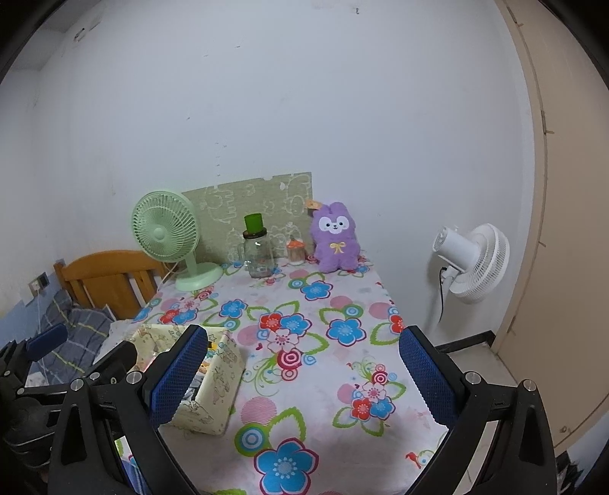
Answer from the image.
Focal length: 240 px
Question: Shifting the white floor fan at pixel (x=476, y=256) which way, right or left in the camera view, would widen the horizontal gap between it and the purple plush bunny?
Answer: Right.

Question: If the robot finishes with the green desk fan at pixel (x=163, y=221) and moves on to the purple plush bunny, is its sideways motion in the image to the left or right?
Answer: Right.

